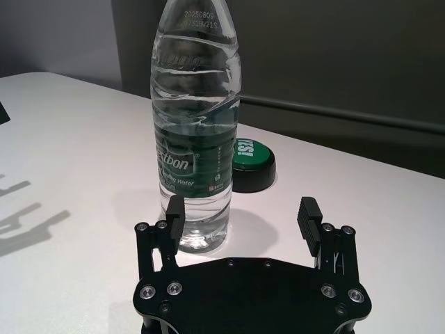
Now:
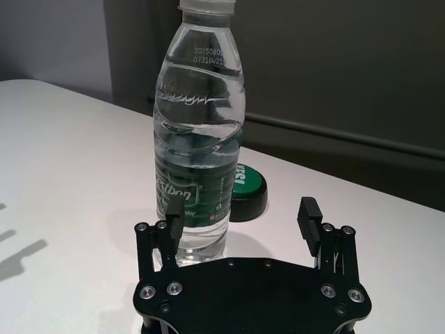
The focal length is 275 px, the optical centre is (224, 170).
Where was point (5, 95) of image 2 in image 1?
[19, 88]
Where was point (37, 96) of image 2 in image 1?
[48, 87]
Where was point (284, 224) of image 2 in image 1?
[291, 198]
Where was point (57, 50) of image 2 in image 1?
[65, 41]
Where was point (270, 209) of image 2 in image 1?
[278, 183]
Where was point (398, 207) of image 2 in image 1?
[408, 179]
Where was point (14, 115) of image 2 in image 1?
[28, 106]
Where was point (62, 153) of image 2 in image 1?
[75, 139]
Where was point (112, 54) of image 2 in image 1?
[118, 41]
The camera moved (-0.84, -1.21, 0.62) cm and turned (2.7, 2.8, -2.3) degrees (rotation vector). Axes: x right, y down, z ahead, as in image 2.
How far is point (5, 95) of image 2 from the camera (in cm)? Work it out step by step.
Same point in image 1: (19, 88)
Lens distortion: small
With the camera's turn undone = (19, 88) rotated by (-2.7, -2.8, 2.3) degrees = (4, 90)
Disparity in y = 90 - 95 = -5 px, too small to triangulate
Depth: about 55.6 cm
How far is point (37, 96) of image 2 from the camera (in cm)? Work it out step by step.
Same point in image 1: (48, 87)
Lens distortion: small
With the camera's turn undone = (48, 87) rotated by (-2.7, -2.8, 2.3) degrees = (34, 91)
Disparity in y = 91 - 96 = -5 px, too small to triangulate
Depth: about 57.2 cm
